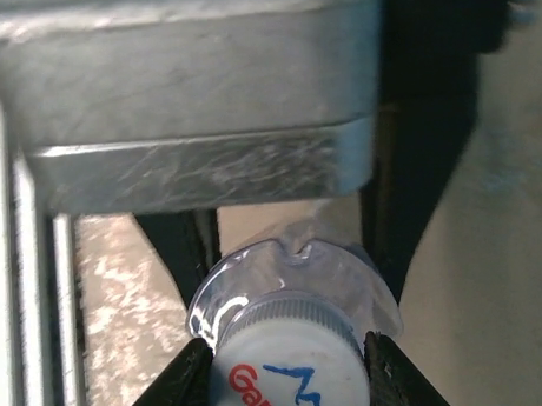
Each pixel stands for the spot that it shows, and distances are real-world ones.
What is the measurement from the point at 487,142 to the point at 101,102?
0.280 m

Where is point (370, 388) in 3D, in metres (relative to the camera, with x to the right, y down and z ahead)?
(0.019, 0.035, 0.087)

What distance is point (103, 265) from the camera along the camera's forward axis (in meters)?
0.282

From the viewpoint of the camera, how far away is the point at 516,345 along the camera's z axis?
0.877 feet

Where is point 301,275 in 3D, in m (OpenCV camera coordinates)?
(0.008, 0.018, 0.115)

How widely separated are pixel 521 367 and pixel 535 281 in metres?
0.051

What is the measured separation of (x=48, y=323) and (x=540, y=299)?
0.976 ft

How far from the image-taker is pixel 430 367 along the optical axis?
10.56 inches

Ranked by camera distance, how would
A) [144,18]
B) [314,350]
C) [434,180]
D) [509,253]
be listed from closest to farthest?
1. [144,18]
2. [314,350]
3. [434,180]
4. [509,253]

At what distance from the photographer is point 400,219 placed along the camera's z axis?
0.120 meters

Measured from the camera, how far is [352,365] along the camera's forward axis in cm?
8.5

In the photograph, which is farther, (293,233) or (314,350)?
(293,233)

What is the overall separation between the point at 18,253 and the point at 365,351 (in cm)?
26.2

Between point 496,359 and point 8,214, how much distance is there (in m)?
0.309

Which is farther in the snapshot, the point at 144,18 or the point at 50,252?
the point at 50,252

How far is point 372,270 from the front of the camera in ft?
0.401

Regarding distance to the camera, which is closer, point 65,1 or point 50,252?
point 65,1

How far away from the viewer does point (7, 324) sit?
11.08 inches

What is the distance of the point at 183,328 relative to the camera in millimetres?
276

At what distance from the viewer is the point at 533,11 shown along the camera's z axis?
289 mm

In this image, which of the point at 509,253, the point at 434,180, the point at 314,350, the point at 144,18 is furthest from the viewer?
the point at 509,253

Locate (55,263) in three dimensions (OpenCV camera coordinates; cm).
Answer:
(-13.2, 3.7, 28.7)

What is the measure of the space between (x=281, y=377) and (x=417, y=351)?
0.210m
